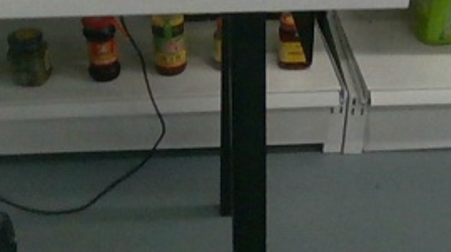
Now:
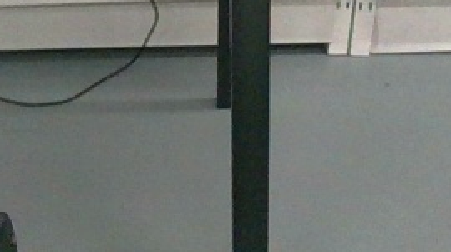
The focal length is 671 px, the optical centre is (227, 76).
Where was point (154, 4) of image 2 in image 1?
[161, 117]
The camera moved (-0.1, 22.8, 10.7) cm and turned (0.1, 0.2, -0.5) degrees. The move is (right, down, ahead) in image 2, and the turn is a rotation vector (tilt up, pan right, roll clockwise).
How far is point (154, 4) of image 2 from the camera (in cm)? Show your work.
In image 1: (161, 117)
Lens distortion: small
Without the rotation = (161, 117) rotated by (-0.1, -0.2, 0.5) degrees = (158, 118)
Disparity in y = 118 - 4 = 114 px
Pixels from centre = 118 - 76 = 42 px
Depth = (focal length * move down - pixels from centre * move ahead) / disparity = (671 * 22.8 - 42 * 10.7) / 114 = (15298.8 - 449.4) / 114 = 14849.4 / 114 = 130.3 cm
